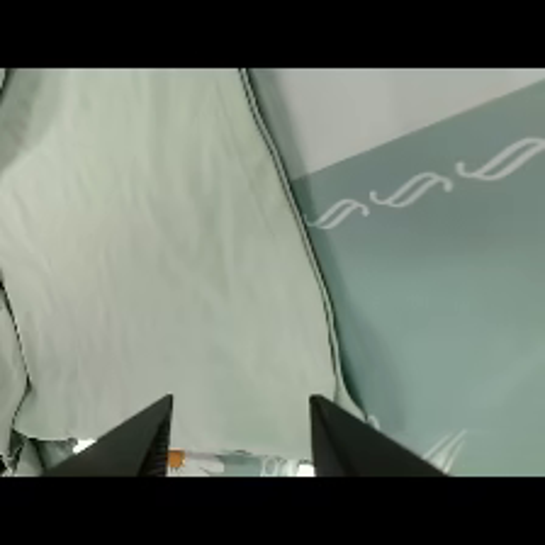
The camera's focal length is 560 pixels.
need distance the spot at pixel x=18, y=336 to the spot at pixel x=366, y=271
I need it in inches. Tell me briefly.
Answer:
My estimate is 16.2 inches.
Depth to the spot at pixel x=366, y=271, please. I need it in inches. Tell me briefly.
Answer:
About 9.1 inches from the camera.
distance from camera to the spot at pixel x=324, y=120? I need it in inches. Tell me briefly.
Answer:
Around 8.8 inches.
What depth does the camera see the spot at pixel x=298, y=113 at? I need it in inches. Tell me briefly.
Answer:
9.1 inches from the camera.
How much distance separates the camera from the spot at pixel x=18, y=336? I need it in inches. Tell me briefly.
Answer:
It's 21.3 inches away.
the depth at the spot at pixel x=451, y=152? I need it in inches. Tell me briefly.
Answer:
Somewhere near 7.5 inches.
Estimate depth: the spot at pixel x=32, y=122. I need it in inches. Tell me briefly.
Answer:
15.3 inches, roughly.
